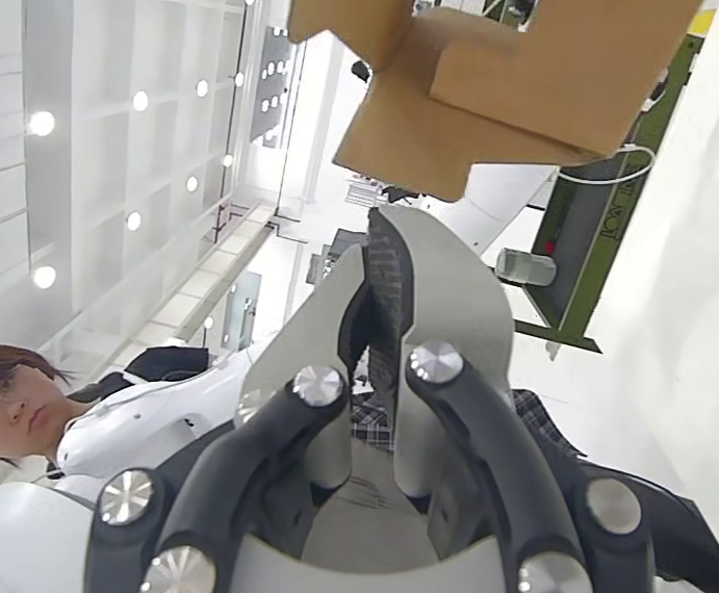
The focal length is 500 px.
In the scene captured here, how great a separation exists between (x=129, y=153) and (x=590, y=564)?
631.0 cm

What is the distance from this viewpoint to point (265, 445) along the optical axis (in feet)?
0.26

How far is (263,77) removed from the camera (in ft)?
22.80

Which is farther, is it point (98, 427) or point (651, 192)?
point (651, 192)

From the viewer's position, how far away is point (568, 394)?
215.4 centimetres

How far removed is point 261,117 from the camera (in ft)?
23.23

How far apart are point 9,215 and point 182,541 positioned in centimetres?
541.4

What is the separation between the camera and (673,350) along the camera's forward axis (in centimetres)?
50.2

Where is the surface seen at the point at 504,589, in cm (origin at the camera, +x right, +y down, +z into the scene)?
(1.7, 3.5, 6.1)

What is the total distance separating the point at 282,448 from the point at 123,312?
22.323ft

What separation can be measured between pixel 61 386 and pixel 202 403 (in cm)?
48.4

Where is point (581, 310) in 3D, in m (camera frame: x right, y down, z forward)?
(0.471, 0.029, 1.056)

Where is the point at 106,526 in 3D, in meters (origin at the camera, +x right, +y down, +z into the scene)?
(-0.036, 0.032, 0.073)

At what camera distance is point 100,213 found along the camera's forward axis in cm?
542.1

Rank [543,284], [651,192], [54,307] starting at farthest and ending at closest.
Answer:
[54,307], [543,284], [651,192]

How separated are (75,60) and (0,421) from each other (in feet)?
16.19

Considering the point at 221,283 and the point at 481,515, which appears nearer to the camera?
the point at 481,515

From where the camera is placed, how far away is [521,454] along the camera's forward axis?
0.238 feet

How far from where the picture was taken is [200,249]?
7.22m

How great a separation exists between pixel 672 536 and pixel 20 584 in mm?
929

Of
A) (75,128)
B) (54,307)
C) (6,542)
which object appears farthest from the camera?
(54,307)

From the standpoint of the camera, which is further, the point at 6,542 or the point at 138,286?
the point at 138,286

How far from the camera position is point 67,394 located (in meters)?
0.83
